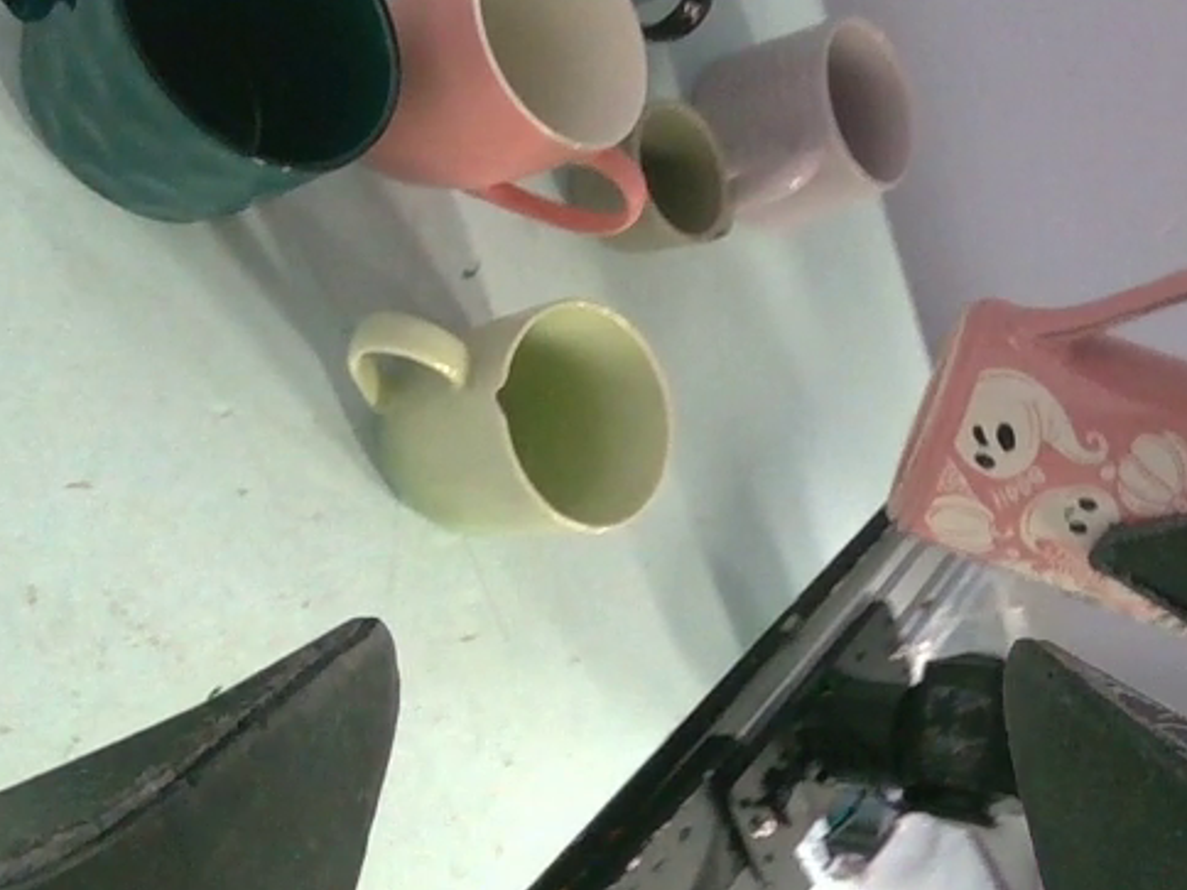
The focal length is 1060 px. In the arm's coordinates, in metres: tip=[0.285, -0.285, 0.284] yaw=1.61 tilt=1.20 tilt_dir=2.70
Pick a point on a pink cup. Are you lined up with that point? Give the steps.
Pink cup: pixel (516, 15)
Where the gripper would land if lowered vertically: (28, 652)
Error right in the image ≈ 0.126 m
Error up in the image ≈ 0.236 m
Image right, in the arm's axes = (cos(yaw), sin(yaw)) = (cos(1.61), sin(1.61)) = (-0.039, 0.999)
Image up, in the arm's axes = (-sin(yaw), cos(yaw)) = (-0.999, -0.039)
Move = error right * image right + error up * image up = 0.126 * (-0.039, 0.999) + 0.236 * (-0.999, -0.039) = (-0.241, 0.117) m
New position = tip + move = (0.285, -0.285) + (-0.241, 0.117) = (0.044, -0.168) m
Length of the move = sqrt((-0.241)^2 + 0.117^2) = 0.268 m
Lined up (within 0.02 m)? 0.268 >= 0.02, so no
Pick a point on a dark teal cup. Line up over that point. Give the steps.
Dark teal cup: pixel (207, 47)
Where the gripper would land if lowered vertically: (28, 652)
Error right in the image ≈ 0.039 m
Error up in the image ≈ 0.209 m
Image right, in the arm's axes = (cos(yaw), sin(yaw)) = (cos(1.61), sin(1.61)) = (-0.039, 0.999)
Image up, in the arm's axes = (-sin(yaw), cos(yaw)) = (-0.999, -0.039)
Move = error right * image right + error up * image up = 0.039 * (-0.039, 0.999) + 0.209 * (-0.999, -0.039) = (-0.210, 0.031) m
New position = tip + move = (0.285, -0.285) + (-0.210, 0.031) = (0.075, -0.254) m
Length of the move = sqrt((-0.210)^2 + 0.031^2) = 0.212 m
Lined up before the move (within 0.02 m)? 0.212 >= 0.02, so no
